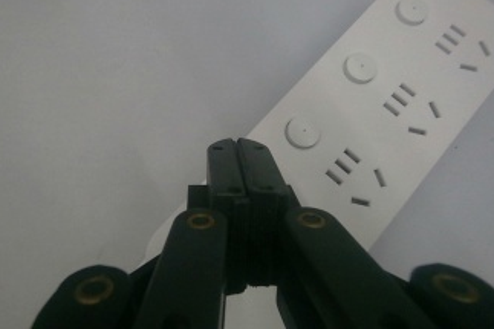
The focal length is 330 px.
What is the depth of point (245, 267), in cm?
7.7
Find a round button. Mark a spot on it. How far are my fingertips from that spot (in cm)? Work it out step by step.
Where the fingertips would meet: at (224, 164), depth ≈ 11.2 cm
Round button: at (412, 9), depth ≈ 16.1 cm
Ahead = object depth − fingertip depth = 16.1 − 11.2 = 4.9 cm
Right of the fingertips ≈ 9.5 cm
Down from the fingertips ≈ -7.2 cm
Total distance = √(ahead² + right² + down²) = √(4.9² + 9.5² + (-7.2)²) = 12.9 cm
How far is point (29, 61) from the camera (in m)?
0.186
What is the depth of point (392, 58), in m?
0.155
